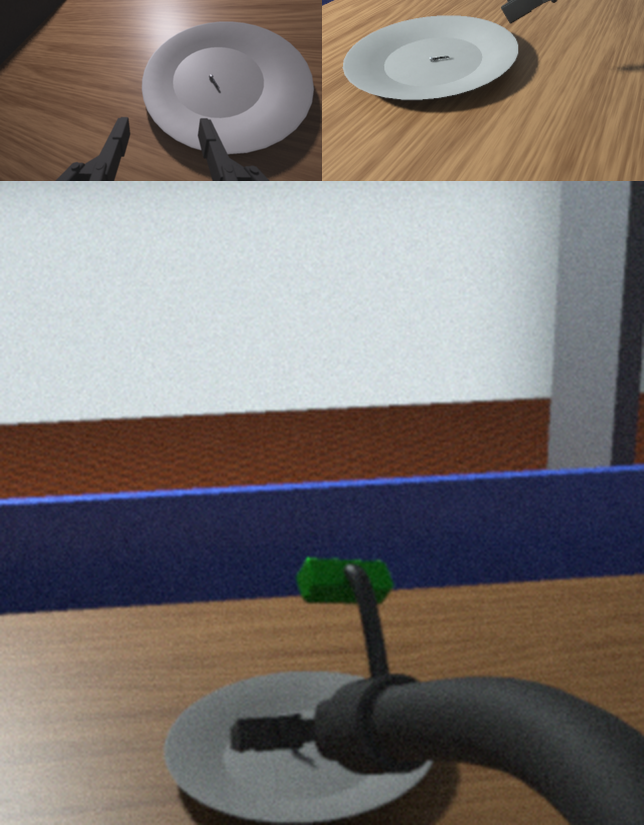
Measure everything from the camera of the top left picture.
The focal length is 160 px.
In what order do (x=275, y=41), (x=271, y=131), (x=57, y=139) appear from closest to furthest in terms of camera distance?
(x=271, y=131) < (x=275, y=41) < (x=57, y=139)

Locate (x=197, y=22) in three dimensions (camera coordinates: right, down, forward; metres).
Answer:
(0.087, -0.163, 0.386)

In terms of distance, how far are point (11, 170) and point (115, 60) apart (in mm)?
288

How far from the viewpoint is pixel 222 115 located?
251 mm

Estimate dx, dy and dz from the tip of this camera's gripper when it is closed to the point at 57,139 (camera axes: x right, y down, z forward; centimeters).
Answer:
(-20.0, 6.0, 15.6)

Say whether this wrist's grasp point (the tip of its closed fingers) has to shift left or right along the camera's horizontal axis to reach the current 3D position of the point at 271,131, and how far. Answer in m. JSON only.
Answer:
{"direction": "right", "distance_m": 0.142}

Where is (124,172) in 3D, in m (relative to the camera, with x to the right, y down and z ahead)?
(-0.055, 0.125, 0.245)

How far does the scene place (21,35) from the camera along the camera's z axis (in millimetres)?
541

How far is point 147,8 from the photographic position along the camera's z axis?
18.58 inches

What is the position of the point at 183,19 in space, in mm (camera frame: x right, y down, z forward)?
(57, -177, 403)

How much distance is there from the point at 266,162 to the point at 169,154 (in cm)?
12.8

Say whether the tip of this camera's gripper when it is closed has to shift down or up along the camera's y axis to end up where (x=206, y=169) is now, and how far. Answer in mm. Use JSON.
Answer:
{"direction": "down", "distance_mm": 75}

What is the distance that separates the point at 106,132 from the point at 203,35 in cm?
27.4

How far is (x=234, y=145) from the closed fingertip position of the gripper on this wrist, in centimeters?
11.8

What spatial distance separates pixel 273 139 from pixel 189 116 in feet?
0.37

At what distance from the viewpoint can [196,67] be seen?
31.2 centimetres

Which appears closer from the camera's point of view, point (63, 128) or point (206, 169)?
point (206, 169)

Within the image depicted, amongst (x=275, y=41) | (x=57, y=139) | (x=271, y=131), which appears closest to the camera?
(x=271, y=131)

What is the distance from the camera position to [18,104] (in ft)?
1.27

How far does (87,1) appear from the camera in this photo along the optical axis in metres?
0.59

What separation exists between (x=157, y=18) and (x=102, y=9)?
222 millimetres

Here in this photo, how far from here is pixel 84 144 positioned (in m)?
0.29

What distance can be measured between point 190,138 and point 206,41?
205 mm

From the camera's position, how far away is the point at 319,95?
23.6 cm

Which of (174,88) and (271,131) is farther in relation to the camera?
(174,88)

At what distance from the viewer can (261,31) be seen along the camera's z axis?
29.9 cm
